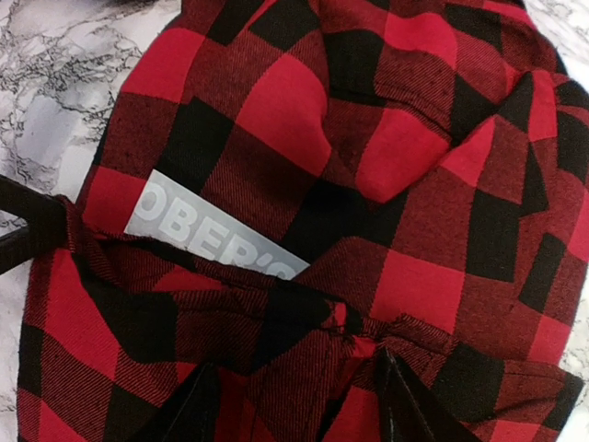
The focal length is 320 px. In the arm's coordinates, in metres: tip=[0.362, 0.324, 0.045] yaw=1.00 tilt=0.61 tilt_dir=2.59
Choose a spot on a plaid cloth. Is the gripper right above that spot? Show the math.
Plaid cloth: at (401, 140)
Spot straight below the gripper: (290, 377)
Gap right in the image ≈ 0.048 m
Gap up in the image ≈ 0.087 m
Image right, in the arm's axes = (cos(yaw), sin(yaw)) = (cos(1.00), sin(1.00)) = (0.540, 0.841)
Image up, in the arm's axes = (-sin(yaw), cos(yaw)) = (-0.841, 0.540)
Move = gap right × image right + gap up × image up = 0.048 × (0.540, 0.841) + 0.087 × (-0.841, 0.540) = (-0.047, 0.087) m
Target = tip + move = (0.362, 0.324) + (-0.047, 0.087) = (0.315, 0.411) m
Distance to move = √((-0.047)² + 0.087²) = 0.099 m
Lined up (within 0.02 m)? 0.099 ≥ 0.02, so no
